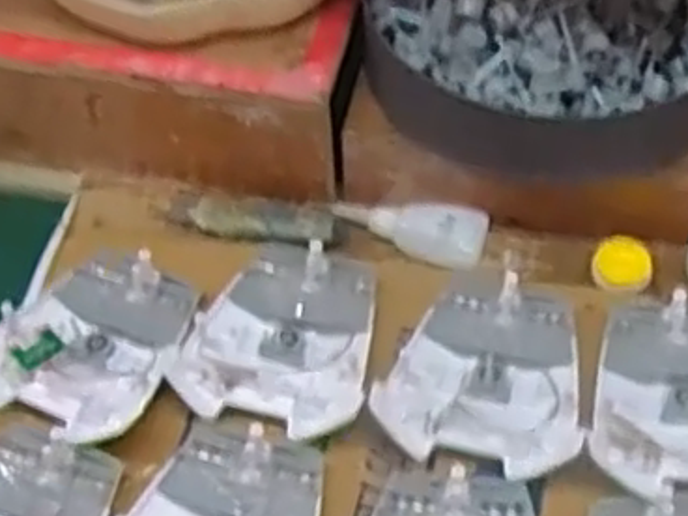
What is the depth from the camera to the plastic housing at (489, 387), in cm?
56.5
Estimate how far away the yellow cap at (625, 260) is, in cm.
61.9
